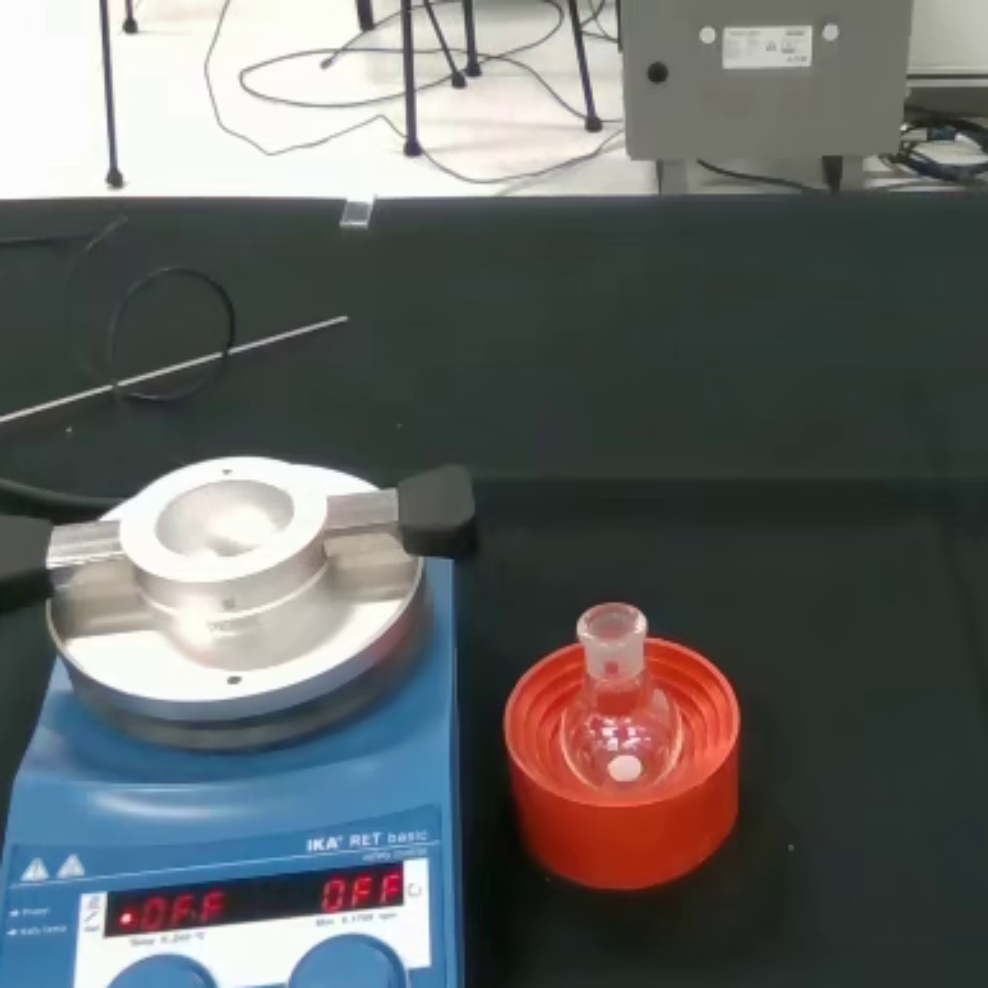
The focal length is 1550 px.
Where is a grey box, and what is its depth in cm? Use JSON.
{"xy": [764, 52], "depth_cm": 231.5}
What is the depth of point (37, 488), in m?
0.798
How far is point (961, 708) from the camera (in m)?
0.693
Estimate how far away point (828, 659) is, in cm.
71.4
